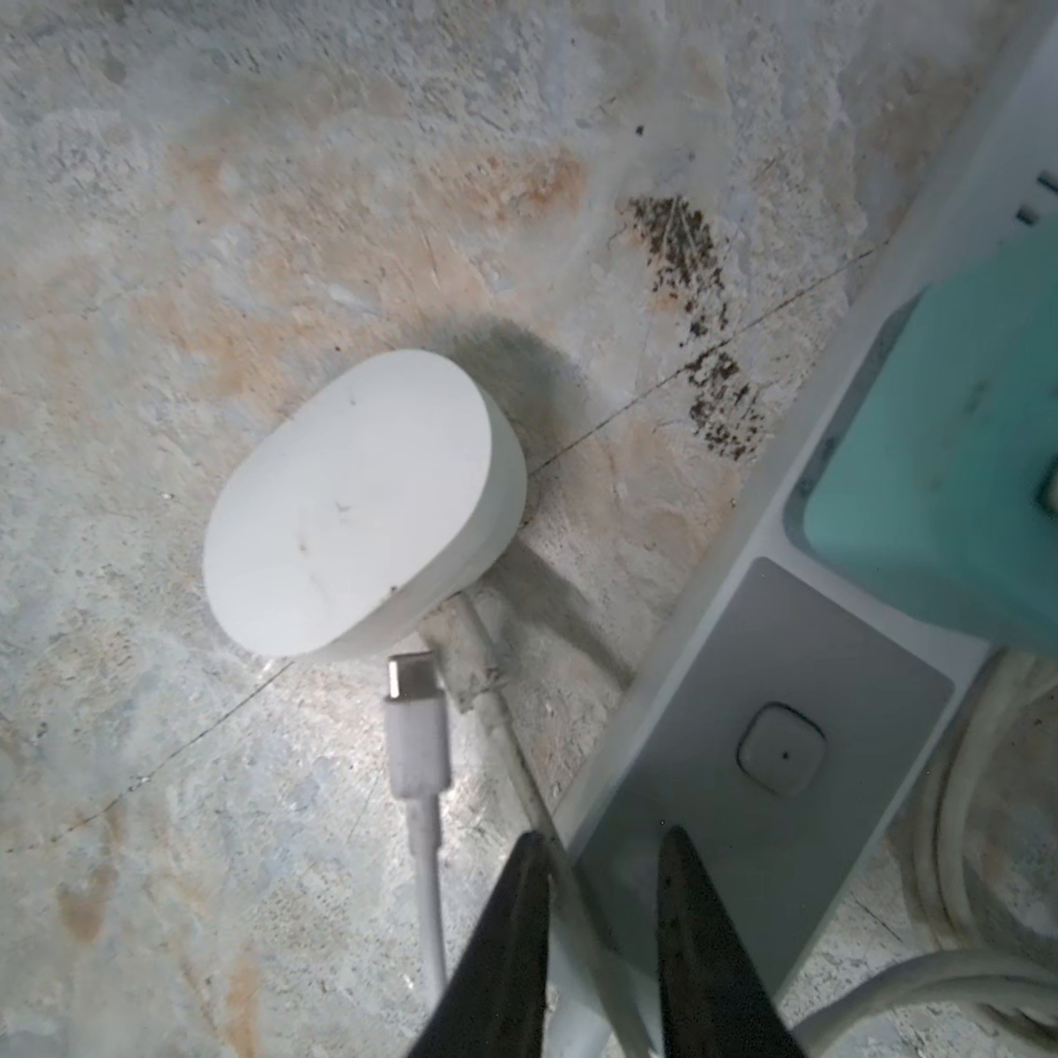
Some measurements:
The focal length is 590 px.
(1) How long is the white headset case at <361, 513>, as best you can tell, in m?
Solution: That's around 0.060 meters.
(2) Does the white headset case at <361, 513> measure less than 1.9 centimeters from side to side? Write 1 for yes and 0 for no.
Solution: 0
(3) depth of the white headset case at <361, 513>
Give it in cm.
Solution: About 9.9 centimeters.
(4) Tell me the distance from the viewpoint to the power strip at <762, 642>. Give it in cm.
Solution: 10.0 centimeters or so.
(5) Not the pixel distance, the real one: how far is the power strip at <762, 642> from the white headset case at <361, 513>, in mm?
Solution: roughly 70 millimeters
